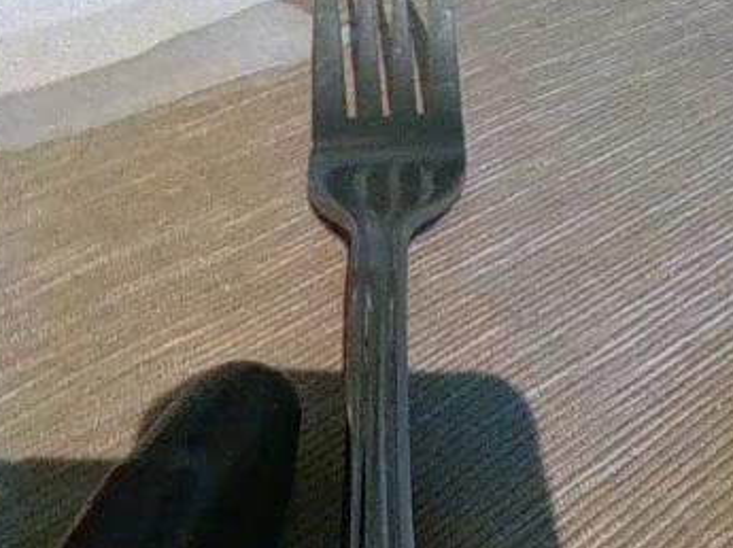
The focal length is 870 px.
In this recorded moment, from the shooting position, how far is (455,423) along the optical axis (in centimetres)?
10.9

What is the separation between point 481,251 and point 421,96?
0.041 m

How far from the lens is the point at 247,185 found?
0.148m

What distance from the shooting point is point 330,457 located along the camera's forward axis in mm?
108

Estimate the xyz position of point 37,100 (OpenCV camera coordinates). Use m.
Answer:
(-0.062, -0.033, 0.177)

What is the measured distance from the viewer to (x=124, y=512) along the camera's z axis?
7.1 centimetres

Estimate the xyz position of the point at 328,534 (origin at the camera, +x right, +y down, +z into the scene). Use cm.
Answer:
(-0.4, 3.1, 10.0)

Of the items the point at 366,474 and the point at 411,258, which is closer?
the point at 366,474

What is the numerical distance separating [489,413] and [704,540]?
31mm

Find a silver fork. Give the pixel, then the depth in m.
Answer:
(372, 279), 0.126 m

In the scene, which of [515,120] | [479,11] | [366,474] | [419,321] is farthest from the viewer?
[479,11]

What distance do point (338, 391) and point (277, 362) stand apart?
0.011 meters

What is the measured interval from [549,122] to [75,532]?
4.27 inches

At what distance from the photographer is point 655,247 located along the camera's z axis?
0.127m

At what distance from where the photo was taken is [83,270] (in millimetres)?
139

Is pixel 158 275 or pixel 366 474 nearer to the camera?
pixel 366 474

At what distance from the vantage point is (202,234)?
141 millimetres

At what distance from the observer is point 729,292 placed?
0.391 feet
